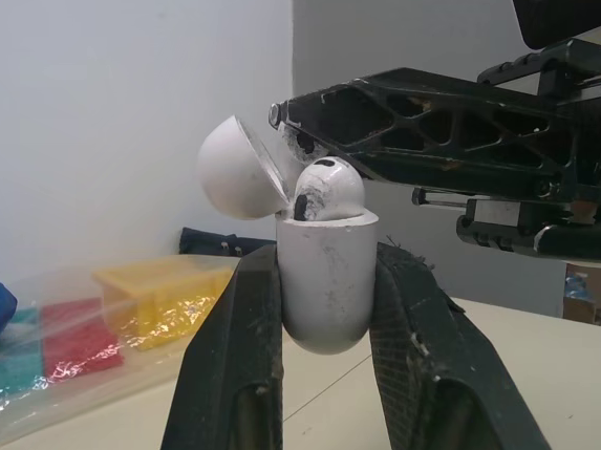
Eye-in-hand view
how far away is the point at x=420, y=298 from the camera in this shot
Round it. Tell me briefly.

The depth is 7 centimeters.

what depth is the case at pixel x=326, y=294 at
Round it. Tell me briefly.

Approximately 8 centimeters.

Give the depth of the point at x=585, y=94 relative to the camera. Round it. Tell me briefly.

About 10 centimeters from the camera.

